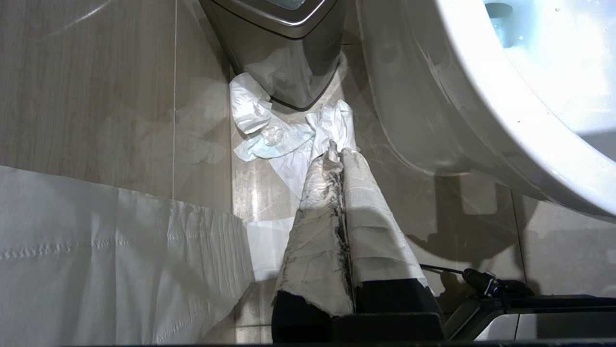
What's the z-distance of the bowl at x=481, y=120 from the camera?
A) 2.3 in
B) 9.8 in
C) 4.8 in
B
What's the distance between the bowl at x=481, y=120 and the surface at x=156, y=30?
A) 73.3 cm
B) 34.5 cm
B
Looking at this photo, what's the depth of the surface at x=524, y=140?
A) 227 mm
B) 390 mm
A
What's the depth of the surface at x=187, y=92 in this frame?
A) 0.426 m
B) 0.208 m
A
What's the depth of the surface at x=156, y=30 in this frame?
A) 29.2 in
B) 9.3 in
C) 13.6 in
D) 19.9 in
C
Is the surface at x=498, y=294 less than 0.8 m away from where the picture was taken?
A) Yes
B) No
A
